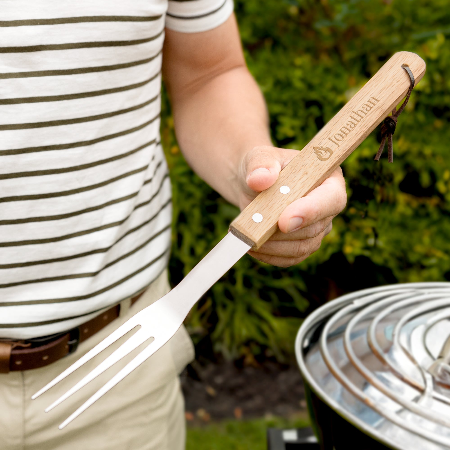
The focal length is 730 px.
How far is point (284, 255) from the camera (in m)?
0.543
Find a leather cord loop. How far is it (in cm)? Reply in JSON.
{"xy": [393, 121], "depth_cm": 54.3}
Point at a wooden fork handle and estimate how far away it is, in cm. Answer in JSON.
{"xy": [328, 147], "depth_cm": 51.7}
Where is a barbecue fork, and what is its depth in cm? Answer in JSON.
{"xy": [253, 224], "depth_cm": 50.4}
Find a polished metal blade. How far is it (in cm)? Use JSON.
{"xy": [154, 322], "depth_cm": 49.2}
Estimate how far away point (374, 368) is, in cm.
58.6
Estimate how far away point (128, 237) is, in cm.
62.8
